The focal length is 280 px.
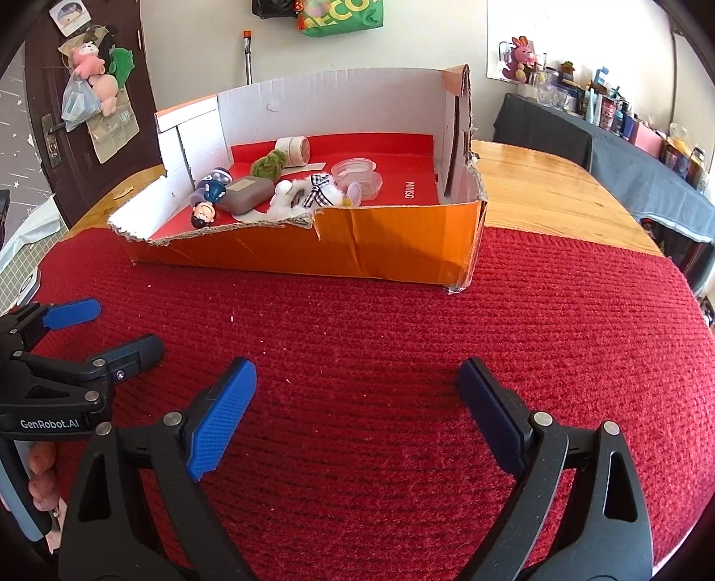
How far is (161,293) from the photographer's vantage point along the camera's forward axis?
163 millimetres

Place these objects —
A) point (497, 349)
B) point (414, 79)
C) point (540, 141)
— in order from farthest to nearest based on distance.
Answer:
point (540, 141)
point (414, 79)
point (497, 349)

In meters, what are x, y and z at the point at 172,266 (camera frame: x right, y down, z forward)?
(-0.146, -0.015, 0.185)

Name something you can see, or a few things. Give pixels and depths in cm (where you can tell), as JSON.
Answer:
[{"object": "box", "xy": [379, 250], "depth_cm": 12.7}, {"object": "dark-draped side table", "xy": [626, 152]}]

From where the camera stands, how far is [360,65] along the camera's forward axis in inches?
35.74

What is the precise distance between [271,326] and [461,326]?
3.84 inches

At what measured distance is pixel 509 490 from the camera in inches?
2.84

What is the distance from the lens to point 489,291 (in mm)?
145

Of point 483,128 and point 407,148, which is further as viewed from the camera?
point 483,128

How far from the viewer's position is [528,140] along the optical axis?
0.752 m

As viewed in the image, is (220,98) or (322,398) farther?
(220,98)

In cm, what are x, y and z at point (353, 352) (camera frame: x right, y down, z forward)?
(-0.1, 3.1, 12.5)

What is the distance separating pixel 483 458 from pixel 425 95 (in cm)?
30.4

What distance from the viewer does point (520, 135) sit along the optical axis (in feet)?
2.630

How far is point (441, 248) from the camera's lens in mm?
122

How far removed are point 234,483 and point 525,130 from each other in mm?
1155

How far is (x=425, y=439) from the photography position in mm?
94

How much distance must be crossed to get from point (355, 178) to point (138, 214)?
8.06 inches
